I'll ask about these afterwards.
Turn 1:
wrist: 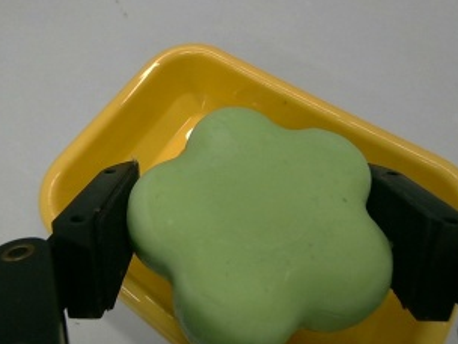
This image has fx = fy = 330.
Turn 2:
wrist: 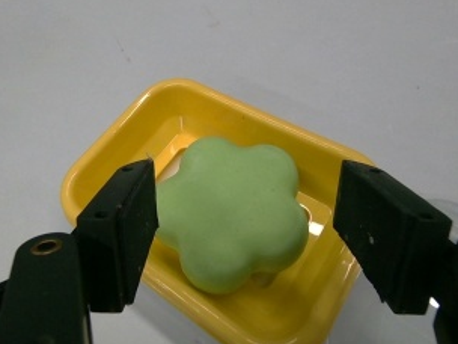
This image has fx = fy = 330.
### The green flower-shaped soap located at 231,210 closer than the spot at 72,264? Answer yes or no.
No.

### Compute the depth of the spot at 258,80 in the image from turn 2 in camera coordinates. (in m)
Estimated at 0.218 m.

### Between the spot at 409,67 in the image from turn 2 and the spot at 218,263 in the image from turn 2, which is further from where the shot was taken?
My answer is the spot at 409,67 in the image from turn 2.

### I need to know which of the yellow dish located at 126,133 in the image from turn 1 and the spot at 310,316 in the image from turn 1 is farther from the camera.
The yellow dish located at 126,133 in the image from turn 1 is further.

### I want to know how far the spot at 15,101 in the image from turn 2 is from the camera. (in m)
It's 0.234 m away.

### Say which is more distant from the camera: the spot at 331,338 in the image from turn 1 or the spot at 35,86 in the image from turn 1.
My answer is the spot at 35,86 in the image from turn 1.

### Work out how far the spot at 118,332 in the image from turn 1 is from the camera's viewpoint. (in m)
Close to 0.123 m.

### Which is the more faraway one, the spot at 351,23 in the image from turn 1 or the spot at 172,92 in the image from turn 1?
The farther one is the spot at 351,23 in the image from turn 1.

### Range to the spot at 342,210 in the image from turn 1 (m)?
Close to 0.075 m.

